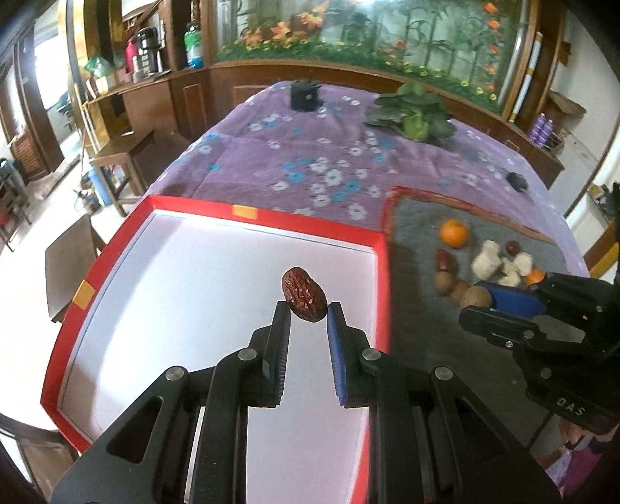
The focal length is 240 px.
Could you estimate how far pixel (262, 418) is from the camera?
13.1 cm.
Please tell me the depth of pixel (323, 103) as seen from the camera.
45.9 cm.
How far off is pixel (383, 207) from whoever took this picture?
27.1 cm.
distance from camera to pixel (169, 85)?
90.2 cm.
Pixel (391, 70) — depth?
94.2 cm.
